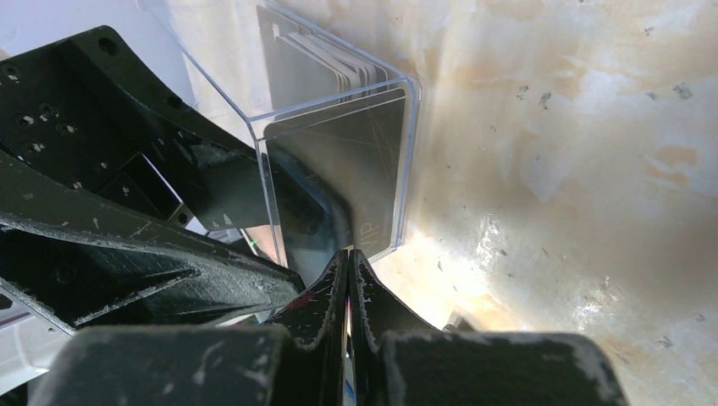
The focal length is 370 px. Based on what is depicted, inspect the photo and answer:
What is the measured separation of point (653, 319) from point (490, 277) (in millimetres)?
52

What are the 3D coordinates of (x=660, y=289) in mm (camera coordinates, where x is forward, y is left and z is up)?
(86, -72, -20)

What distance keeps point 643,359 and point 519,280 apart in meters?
0.039

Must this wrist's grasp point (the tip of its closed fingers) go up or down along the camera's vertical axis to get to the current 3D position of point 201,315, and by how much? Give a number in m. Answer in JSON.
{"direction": "down", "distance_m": 0.021}

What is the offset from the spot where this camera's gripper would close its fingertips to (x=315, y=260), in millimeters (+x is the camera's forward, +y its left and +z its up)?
(4, 14, -3)

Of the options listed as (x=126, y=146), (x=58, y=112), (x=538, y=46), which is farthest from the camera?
(x=126, y=146)

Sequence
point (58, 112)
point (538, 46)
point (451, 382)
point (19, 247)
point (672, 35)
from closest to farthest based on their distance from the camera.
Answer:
point (451, 382) → point (672, 35) → point (538, 46) → point (19, 247) → point (58, 112)

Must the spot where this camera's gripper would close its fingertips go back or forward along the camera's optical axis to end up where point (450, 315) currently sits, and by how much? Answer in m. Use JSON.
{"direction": "forward", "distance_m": 0.022}

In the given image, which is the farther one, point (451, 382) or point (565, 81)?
point (565, 81)

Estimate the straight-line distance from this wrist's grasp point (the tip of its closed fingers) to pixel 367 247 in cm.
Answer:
2.4

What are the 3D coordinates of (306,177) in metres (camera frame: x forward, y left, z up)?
(0.132, 0.019, 0.010)

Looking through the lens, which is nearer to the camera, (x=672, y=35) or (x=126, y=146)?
(x=672, y=35)

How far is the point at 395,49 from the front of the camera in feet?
0.441

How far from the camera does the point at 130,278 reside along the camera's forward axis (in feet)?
0.422

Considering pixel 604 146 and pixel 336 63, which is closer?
pixel 604 146

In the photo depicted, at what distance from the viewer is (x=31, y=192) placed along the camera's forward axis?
10.6 cm

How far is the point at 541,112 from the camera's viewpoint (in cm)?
9.5

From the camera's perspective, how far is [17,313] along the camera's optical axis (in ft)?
1.190

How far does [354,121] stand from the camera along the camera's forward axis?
0.128 m

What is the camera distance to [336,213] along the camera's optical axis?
0.147 metres

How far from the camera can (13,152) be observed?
12.1cm

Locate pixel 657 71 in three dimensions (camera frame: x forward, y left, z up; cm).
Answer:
(7.1, -5.9, 2.7)

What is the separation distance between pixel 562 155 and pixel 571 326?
0.055 meters

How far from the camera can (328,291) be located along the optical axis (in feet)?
0.320

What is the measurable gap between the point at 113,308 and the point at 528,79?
0.501 ft

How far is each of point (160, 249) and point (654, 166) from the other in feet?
0.435

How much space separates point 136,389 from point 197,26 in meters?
0.437
